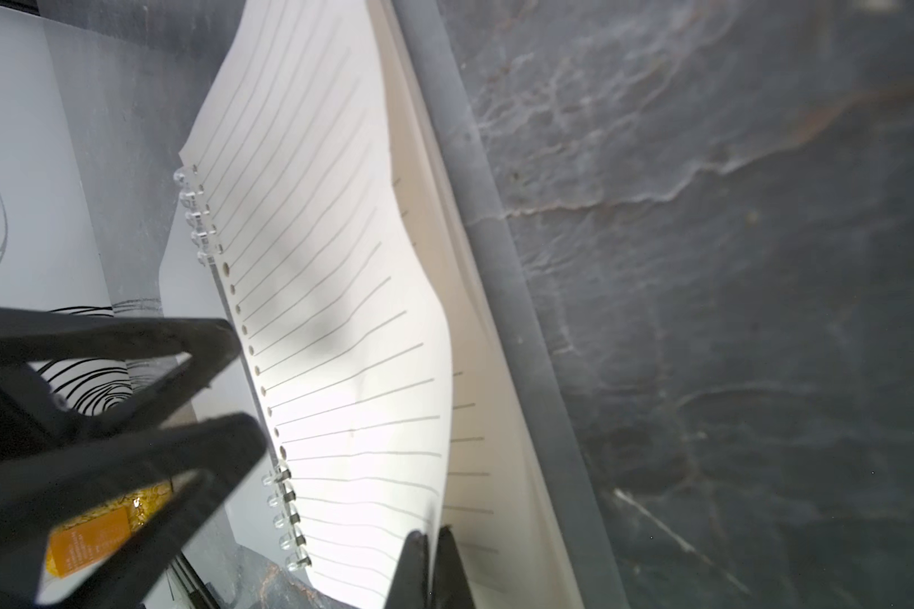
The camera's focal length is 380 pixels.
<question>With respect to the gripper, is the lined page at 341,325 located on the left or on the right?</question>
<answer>Left, no doubt.</answer>
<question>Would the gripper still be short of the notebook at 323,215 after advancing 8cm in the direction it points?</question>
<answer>No.</answer>
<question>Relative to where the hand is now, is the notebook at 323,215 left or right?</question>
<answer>From what I can see, left.</answer>
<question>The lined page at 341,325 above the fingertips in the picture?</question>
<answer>Yes.</answer>
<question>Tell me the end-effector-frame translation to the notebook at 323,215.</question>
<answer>It's 3.3cm to the left, 6.7cm up and 5.4cm forward in the gripper's frame.</answer>
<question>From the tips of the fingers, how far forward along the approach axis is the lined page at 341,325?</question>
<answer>4.4cm more.</answer>
